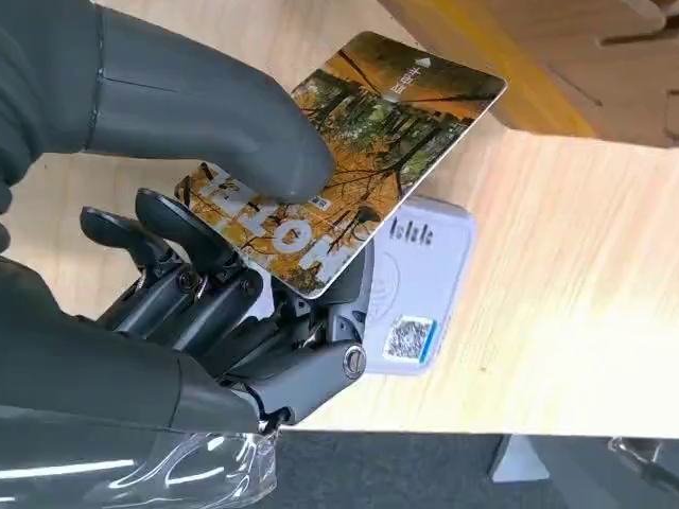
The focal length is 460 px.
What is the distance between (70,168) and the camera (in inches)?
6.97

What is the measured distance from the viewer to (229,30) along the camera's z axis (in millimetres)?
181

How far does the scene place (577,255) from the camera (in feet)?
0.945

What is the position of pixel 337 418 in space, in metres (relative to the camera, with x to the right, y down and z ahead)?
(-0.001, 0.089, 0.248)

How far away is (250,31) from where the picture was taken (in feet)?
0.605

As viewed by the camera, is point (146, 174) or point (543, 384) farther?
point (543, 384)

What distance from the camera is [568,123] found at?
0.196 metres

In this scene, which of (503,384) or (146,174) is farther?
(503,384)

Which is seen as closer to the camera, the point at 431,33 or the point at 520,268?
the point at 431,33

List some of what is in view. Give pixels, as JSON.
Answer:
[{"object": "card", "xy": [358, 159]}]

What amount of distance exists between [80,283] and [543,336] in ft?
0.875

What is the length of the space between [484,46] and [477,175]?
0.253ft

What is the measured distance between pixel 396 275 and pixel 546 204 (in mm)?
118

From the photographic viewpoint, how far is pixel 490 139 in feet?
0.787

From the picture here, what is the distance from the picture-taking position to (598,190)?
278mm

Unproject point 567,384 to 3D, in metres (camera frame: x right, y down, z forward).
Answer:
(0.158, 0.090, 0.321)

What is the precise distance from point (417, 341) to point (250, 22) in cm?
15.9

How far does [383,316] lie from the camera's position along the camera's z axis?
0.209 metres
